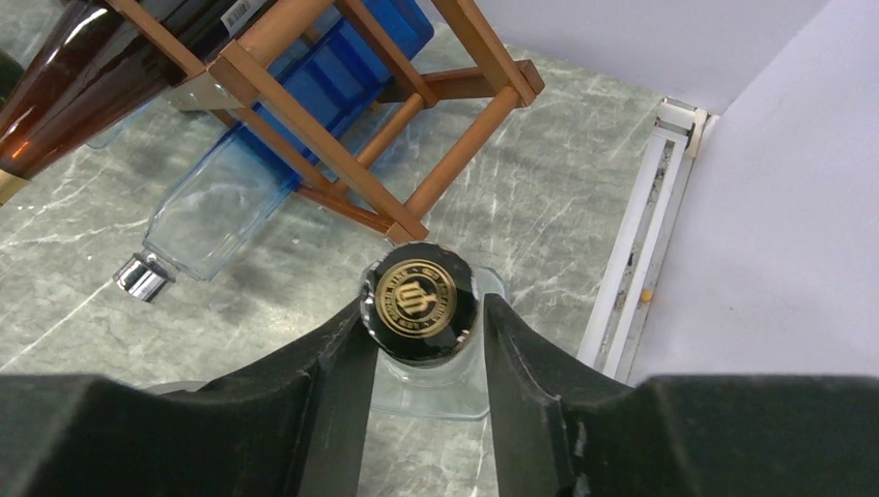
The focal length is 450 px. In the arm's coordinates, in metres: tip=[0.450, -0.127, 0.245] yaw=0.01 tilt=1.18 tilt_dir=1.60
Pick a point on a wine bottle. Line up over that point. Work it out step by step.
Wine bottle: at (98, 71)
Spot straight below the gripper: (430, 302)
Gap right in the image ≈ -0.214 m
Gap up in the image ≈ 0.157 m
Image right, in the arm's axes = (cos(yaw), sin(yaw)) = (cos(0.01), sin(0.01)) = (1.000, 0.010)
Image up, in the arm's axes = (-sin(yaw), cos(yaw)) = (-0.010, 1.000)
Move = gap right * image right + gap up * image up = -0.214 * (1.000, 0.010) + 0.157 * (-0.010, 1.000) = (-0.216, 0.155) m
New position = tip + move = (0.450, -0.127) + (-0.216, 0.155) = (0.234, 0.028) m
Distance to move = sqrt((-0.216)^2 + 0.155^2) = 0.266 m
Lined up to begin with (within 0.02 m)? 0.266 >= 0.02, so no
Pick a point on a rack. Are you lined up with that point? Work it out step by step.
Rack: at (505, 80)
Spot straight below the gripper: (430, 302)
Gap right in the image ≈ 0.034 m
Gap up in the image ≈ 0.141 m
Image right, in the arm's axes = (cos(yaw), sin(yaw)) = (cos(0.01), sin(0.01)) = (1.000, 0.010)
Image up, in the arm's axes = (-sin(yaw), cos(yaw)) = (-0.010, 1.000)
Move = gap right * image right + gap up * image up = 0.034 * (1.000, 0.010) + 0.141 * (-0.010, 1.000) = (0.033, 0.141) m
New position = tip + move = (0.450, -0.127) + (0.033, 0.141) = (0.483, 0.014) m
Distance to move = sqrt(0.033^2 + 0.141^2) = 0.145 m
Lined up (within 0.02 m)? 0.145 >= 0.02, so no
